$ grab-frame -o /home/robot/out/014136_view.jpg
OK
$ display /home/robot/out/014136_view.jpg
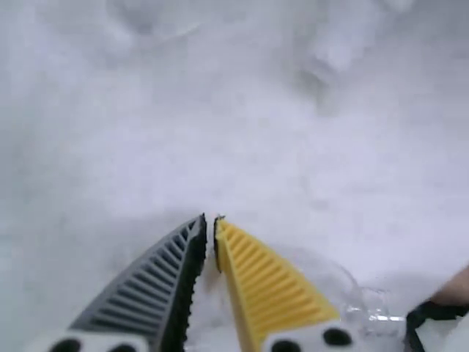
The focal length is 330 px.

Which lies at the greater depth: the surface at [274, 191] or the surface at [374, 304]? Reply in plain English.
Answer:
For the surface at [274, 191] versus the surface at [374, 304], the deeper object is the surface at [374, 304].
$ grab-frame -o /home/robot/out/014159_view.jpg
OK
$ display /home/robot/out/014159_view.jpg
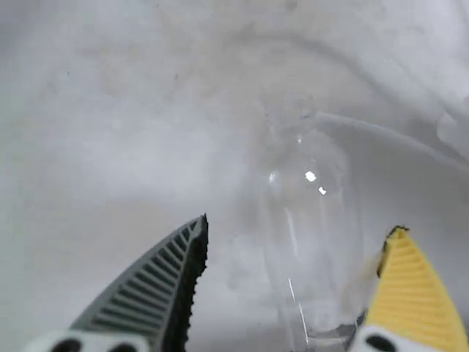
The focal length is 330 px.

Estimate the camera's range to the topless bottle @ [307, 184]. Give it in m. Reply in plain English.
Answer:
The topless bottle @ [307, 184] has a depth from the camera of 0.156 m.
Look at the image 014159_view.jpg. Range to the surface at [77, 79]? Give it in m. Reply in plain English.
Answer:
The surface at [77, 79] lies at roughly 0.146 m from the camera.
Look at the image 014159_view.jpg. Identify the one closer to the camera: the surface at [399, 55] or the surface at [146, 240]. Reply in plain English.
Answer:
When the surface at [399, 55] and the surface at [146, 240] are compared by distance to the camera, the closer is the surface at [399, 55].
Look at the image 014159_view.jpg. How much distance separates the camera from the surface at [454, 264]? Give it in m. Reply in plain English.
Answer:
Seen from the camera, the surface at [454, 264] lies at a depth of 0.167 m.
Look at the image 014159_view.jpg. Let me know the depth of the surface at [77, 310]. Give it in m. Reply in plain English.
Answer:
As far as I can tell, the surface at [77, 310] is 0.192 m from the camera.
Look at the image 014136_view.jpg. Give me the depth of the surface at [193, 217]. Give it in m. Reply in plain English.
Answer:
The camera is separated from the surface at [193, 217] by 0.143 m.
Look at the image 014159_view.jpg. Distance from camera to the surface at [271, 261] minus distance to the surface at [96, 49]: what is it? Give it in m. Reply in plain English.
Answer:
With the surface at [96, 49] set to zero depth, the surface at [271, 261] sits at 0.030 m.
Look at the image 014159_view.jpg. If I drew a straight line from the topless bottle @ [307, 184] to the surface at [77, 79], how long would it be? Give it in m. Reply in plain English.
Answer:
From the topless bottle @ [307, 184] to the surface at [77, 79] it is 0.114 m.
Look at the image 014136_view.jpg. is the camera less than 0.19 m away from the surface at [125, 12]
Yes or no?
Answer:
Yes
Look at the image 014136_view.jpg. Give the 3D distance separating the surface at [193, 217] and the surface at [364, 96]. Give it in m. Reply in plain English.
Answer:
The distance separating the surface at [193, 217] and the surface at [364, 96] is roughly 0.083 m.
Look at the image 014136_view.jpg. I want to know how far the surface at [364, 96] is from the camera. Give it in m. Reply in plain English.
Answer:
The camera is separated from the surface at [364, 96] by 0.122 m.
